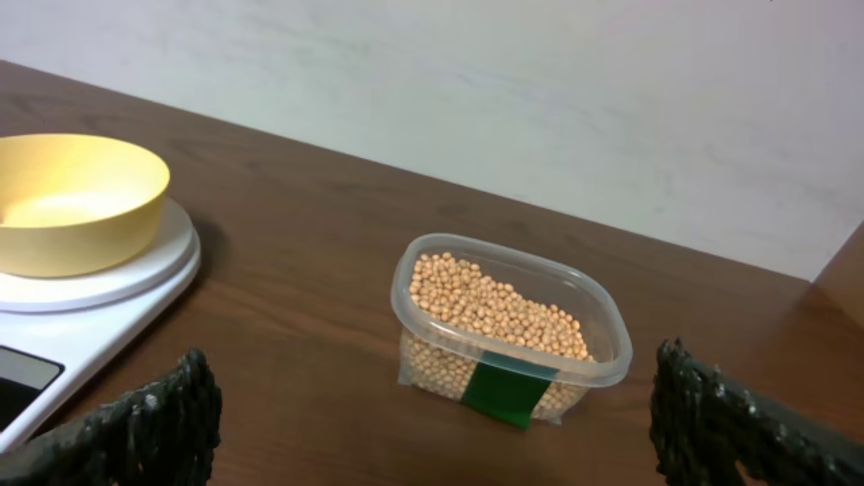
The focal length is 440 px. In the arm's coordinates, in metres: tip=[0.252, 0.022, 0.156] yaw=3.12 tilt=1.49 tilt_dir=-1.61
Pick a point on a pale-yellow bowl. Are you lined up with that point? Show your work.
Pale-yellow bowl: pixel (70, 200)
Spot straight below the gripper: below the picture
Error right in the picture ≈ -0.237 m
Error up in the picture ≈ 0.215 m
Picture right, in the arm's axes = (cos(yaw), sin(yaw)) = (cos(3.12), sin(3.12)) = (-1.000, 0.022)
Picture up, in the arm's axes = (-sin(yaw), cos(yaw)) = (-0.022, -1.000)
Move = error right × picture right + error up × picture up = -0.237 × (-1.000, 0.022) + 0.215 × (-0.022, -1.000) = (0.232, -0.220) m
New position = tip + move = (0.252, 0.022) + (0.232, -0.220) = (0.484, -0.198) m
Distance to move = √(0.232² + (-0.220)²) = 0.320 m
Lined up (within 0.02 m)? 0.320 ≥ 0.02, so no
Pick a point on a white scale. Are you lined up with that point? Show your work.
White scale: pixel (93, 304)
Spot straight below the gripper: below the picture
Error right in the picture ≈ -0.178 m
Error up in the picture ≈ 0.141 m
Picture right, in the arm's axes = (cos(yaw), sin(yaw)) = (cos(3.12), sin(3.12)) = (-1.000, 0.022)
Picture up, in the arm's axes = (-sin(yaw), cos(yaw)) = (-0.022, -1.000)
Move = error right × picture right + error up × picture up = -0.178 × (-1.000, 0.022) + 0.141 × (-0.022, -1.000) = (0.175, -0.145) m
New position = tip + move = (0.252, 0.022) + (0.175, -0.145) = (0.427, -0.123) m
Distance to move = √(0.175² + (-0.145)²) = 0.227 m
Lined up (within 0.02 m)? 0.227 ≥ 0.02, so no
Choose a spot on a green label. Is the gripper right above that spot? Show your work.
Green label: pixel (506, 389)
Spot straight below the gripper: below the picture
Error right in the picture ≈ 0.078 m
Error up in the picture ≈ 0.130 m
Picture right, in the arm's axes = (cos(yaw), sin(yaw)) = (cos(3.12), sin(3.12)) = (-1.000, 0.022)
Picture up, in the arm's axes = (-sin(yaw), cos(yaw)) = (-0.022, -1.000)
Move = error right × picture right + error up × picture up = 0.078 × (-1.000, 0.022) + 0.130 × (-0.022, -1.000) = (-0.081, -0.128) m
New position = tip + move = (0.252, 0.022) + (-0.081, -0.128) = (0.171, -0.106) m
Distance to move = √((-0.081)² + (-0.128)²) = 0.151 m
Lined up (within 0.02 m)? 0.151 ≥ 0.02, so no
